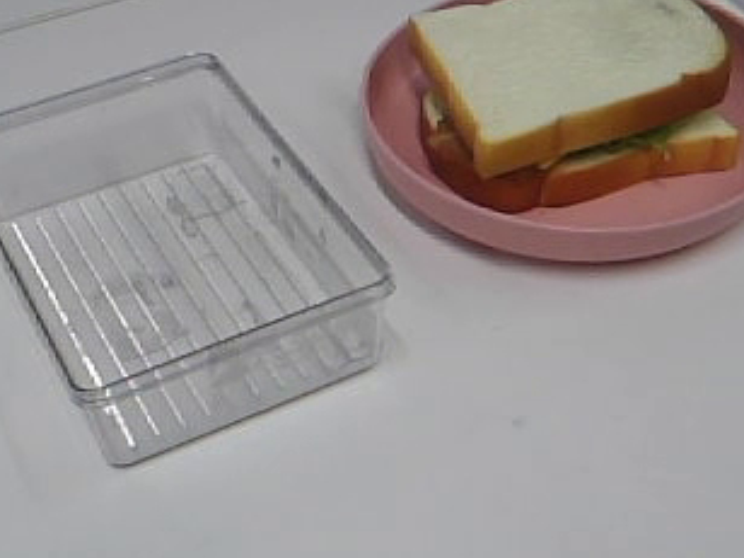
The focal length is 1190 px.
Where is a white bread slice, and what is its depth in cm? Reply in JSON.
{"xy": [547, 71], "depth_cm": 54.7}
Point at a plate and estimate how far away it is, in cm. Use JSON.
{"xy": [655, 216], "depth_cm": 55.1}
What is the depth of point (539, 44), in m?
0.560
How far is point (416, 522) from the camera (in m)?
0.447
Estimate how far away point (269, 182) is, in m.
0.547
